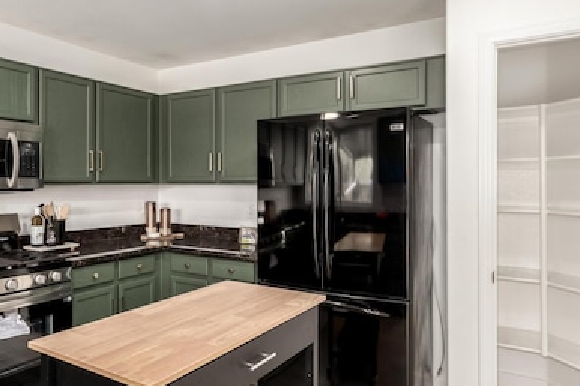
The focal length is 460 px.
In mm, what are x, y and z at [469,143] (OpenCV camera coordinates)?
(948, -269, 2613)

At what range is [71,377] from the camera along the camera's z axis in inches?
54.9

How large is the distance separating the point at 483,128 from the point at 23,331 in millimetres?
2833

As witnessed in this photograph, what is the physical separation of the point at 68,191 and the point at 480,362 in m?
3.12

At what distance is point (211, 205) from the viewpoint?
4263mm

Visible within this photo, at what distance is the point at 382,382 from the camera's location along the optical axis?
282 cm

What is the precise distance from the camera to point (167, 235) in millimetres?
4200

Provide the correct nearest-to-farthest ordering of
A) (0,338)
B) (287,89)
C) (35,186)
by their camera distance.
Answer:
(0,338) → (35,186) → (287,89)

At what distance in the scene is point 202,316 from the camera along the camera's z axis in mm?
1757

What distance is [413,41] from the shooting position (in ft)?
11.2

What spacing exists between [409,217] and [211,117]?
1934 millimetres

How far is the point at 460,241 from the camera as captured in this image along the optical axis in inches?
105

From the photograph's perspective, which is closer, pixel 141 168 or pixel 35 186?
pixel 35 186

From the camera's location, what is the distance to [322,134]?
2.93 metres

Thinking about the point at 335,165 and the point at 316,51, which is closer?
the point at 335,165

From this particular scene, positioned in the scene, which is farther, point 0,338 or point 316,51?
point 316,51

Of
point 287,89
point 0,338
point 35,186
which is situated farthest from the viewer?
point 287,89

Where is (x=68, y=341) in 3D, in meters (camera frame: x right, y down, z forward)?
(-0.73, 0.49, 1.43)

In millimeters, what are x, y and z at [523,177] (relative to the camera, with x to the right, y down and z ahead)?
(1715, -116, 3681)

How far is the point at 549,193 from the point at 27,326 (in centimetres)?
364

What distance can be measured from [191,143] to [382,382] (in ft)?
7.89

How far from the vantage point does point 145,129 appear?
393 cm

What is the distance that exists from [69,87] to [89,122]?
0.98 feet
